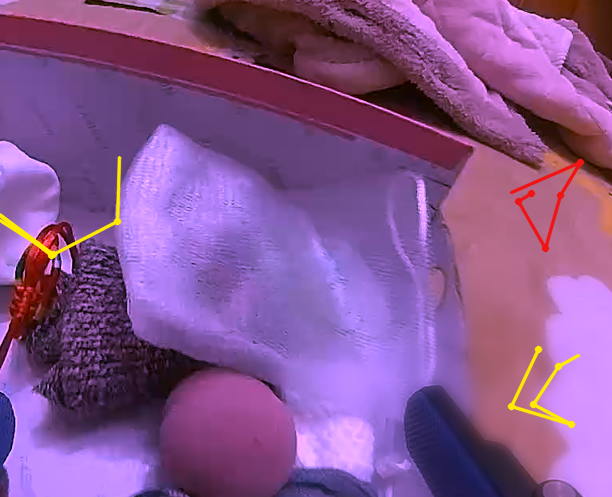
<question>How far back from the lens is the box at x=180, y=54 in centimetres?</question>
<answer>15.8</answer>
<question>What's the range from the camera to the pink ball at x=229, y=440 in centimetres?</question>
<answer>12.8</answer>
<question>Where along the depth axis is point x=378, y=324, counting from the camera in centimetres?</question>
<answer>17.1</answer>
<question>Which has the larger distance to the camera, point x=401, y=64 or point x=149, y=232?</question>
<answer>point x=401, y=64</answer>
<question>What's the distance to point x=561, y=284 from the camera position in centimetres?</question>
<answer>31.0</answer>
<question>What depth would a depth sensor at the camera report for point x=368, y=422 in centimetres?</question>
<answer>15.9</answer>
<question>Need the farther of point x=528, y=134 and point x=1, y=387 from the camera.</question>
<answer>point x=528, y=134</answer>
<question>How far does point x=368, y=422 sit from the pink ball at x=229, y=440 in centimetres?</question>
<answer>5.3</answer>
